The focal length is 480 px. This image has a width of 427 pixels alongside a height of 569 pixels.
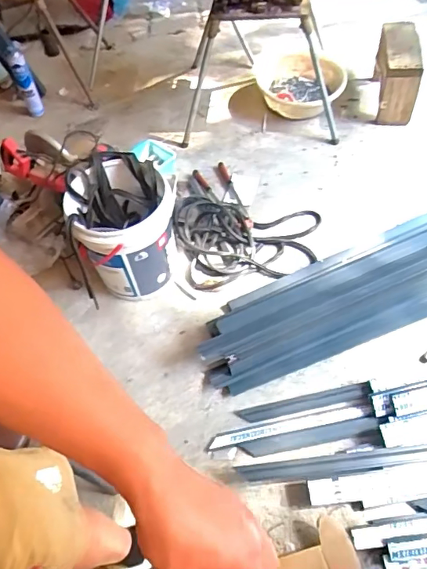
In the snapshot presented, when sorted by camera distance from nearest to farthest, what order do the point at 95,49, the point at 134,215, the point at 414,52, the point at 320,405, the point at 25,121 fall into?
the point at 320,405, the point at 134,215, the point at 414,52, the point at 25,121, the point at 95,49

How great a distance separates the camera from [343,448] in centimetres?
130.9

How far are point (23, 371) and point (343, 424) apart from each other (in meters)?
1.18

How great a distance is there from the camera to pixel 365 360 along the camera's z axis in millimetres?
1463

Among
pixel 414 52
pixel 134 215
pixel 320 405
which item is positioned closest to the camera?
pixel 320 405

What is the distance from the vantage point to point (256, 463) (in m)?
1.31

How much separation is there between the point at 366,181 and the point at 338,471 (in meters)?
1.14

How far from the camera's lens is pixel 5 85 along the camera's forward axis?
230.4cm

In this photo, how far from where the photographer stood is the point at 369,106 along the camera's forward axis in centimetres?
226.0

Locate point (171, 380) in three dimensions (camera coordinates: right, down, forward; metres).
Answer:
(-0.130, 0.295, 1.492)

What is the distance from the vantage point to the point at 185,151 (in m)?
2.02

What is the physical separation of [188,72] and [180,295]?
4.332 ft

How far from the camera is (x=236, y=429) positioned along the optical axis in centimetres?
137.1

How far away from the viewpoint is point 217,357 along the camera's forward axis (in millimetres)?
1372

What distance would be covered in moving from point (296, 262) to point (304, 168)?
0.51 meters

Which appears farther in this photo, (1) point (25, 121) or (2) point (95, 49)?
(2) point (95, 49)

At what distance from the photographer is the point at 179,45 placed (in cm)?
249.8

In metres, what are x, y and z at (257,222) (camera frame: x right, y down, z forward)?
(0.166, -0.236, 1.820)

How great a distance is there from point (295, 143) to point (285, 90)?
303mm

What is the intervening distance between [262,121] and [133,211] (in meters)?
0.85

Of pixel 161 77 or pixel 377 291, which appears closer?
pixel 377 291

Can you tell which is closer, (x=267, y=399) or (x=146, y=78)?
(x=267, y=399)

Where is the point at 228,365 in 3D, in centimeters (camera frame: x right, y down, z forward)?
(4.4, 23.7, 141.8)
